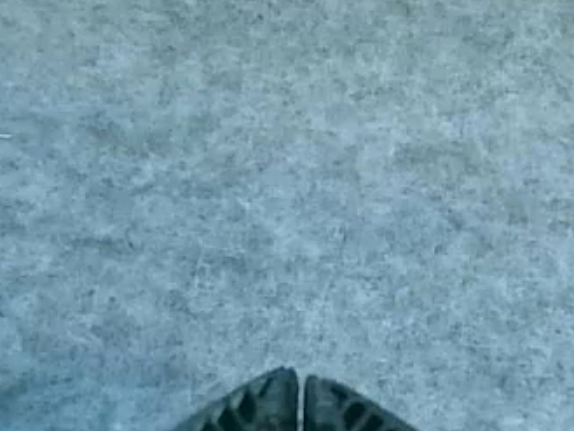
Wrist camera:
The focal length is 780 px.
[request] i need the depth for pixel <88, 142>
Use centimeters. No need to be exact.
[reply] The range from the camera to pixel <88, 142> is 20 centimeters.
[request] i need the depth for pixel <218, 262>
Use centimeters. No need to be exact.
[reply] The range from the camera to pixel <218, 262> is 19 centimeters.
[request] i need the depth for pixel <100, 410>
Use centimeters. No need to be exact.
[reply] The range from the camera to pixel <100, 410> is 17 centimeters.
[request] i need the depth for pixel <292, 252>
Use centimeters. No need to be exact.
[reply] The range from the camera to pixel <292, 252> is 19 centimeters.
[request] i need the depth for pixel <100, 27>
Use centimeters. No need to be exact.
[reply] The range from the camera to pixel <100, 27> is 22 centimeters.
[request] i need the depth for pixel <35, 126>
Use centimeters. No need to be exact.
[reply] The range from the camera to pixel <35, 126> is 20 centimeters.
